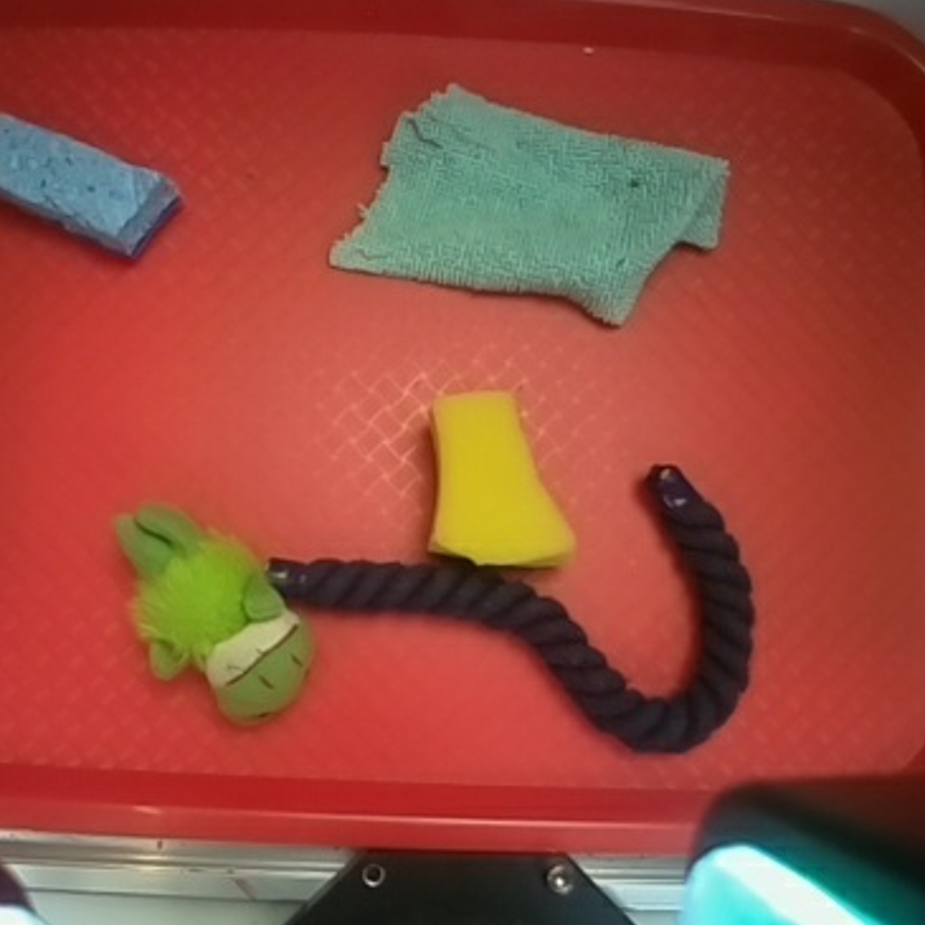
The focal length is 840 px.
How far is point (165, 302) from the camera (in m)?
0.276
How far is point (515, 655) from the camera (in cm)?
26.4
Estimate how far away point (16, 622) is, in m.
0.268
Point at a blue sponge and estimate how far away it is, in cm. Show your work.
Pixel: (67, 178)
Endpoints: (48, 221), (84, 143)
Apparent span = sqrt((84 - 48)^2 + (221 - 143)^2) = 86 px
True span ≈ 2.9 cm
Depth = focal length * true span / apparent span = 840 * 2.9 / 86 = 28.3 cm
